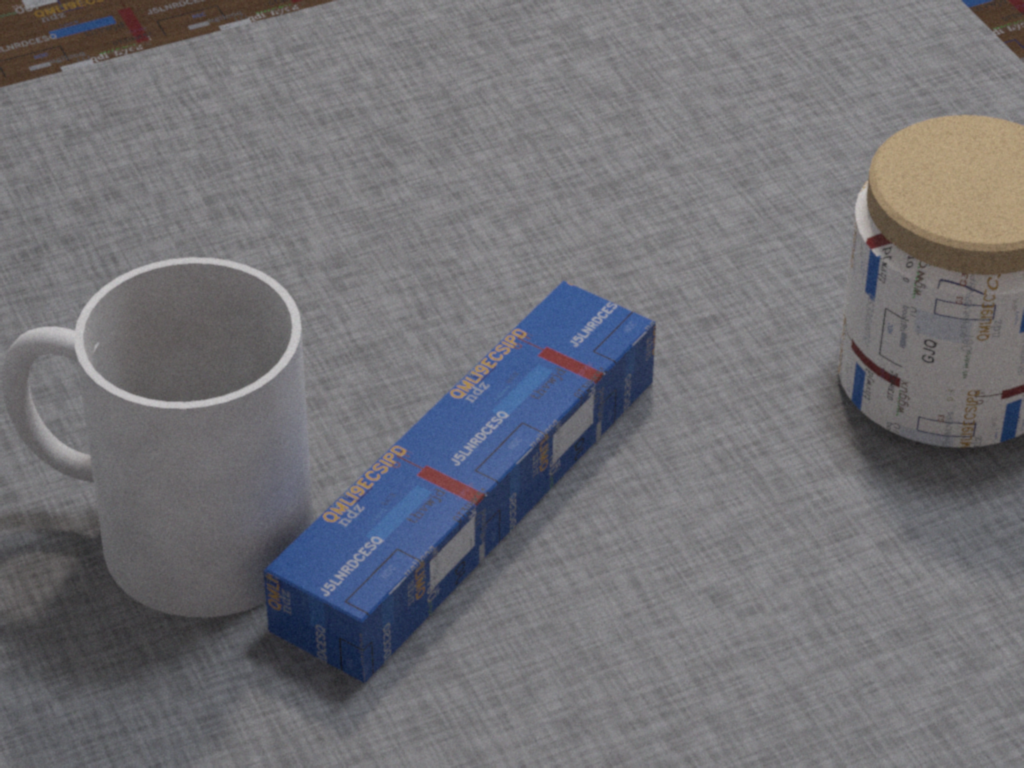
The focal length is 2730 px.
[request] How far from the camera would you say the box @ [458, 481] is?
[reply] I'd say 1003 millimeters.
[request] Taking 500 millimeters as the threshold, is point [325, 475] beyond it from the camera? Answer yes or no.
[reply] yes
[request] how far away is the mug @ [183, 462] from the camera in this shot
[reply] The camera is 944 millimeters from the mug @ [183, 462].
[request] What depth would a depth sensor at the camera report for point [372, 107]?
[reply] 1223 millimeters or so.
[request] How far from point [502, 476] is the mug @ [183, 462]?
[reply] Looks like 126 millimeters.
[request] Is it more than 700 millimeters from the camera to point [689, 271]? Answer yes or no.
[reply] yes
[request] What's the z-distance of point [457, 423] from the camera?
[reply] 1025 millimeters or so.
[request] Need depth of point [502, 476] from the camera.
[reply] Point [502, 476] sits about 1005 millimeters away.
